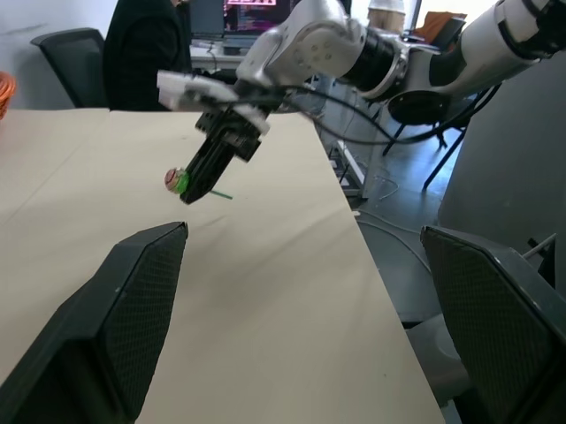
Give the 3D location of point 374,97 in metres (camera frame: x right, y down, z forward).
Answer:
(0.095, -0.120, 0.361)

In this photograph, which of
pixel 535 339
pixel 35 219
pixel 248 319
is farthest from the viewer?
pixel 35 219

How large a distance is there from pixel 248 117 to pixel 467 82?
0.21 metres

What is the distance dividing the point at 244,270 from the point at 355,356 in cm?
12.8

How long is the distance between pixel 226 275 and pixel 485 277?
27.6 centimetres

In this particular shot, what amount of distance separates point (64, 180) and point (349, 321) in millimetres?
423

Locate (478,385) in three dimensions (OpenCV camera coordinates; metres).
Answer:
(0.042, 0.038, 0.075)

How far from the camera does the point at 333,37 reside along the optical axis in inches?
12.12

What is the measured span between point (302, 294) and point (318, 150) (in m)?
0.31

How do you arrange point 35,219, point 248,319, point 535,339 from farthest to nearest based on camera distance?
point 35,219
point 248,319
point 535,339

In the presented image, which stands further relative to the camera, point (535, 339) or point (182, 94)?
point (182, 94)

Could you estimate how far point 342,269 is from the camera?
34.0 centimetres

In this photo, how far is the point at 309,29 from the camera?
0.30 m

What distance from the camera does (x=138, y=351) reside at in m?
0.07

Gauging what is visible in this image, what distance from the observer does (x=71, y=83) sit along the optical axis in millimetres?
1031

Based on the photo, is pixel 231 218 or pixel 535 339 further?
pixel 231 218

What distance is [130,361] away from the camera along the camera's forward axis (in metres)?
0.07

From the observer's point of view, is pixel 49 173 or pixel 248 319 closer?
pixel 248 319

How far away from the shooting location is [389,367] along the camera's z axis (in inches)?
9.95

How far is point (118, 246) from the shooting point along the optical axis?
76 millimetres

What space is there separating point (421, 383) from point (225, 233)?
22.9cm

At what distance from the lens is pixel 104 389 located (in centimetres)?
6.1

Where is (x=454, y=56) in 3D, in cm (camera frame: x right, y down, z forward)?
(16.1, -14.8, 32.5)
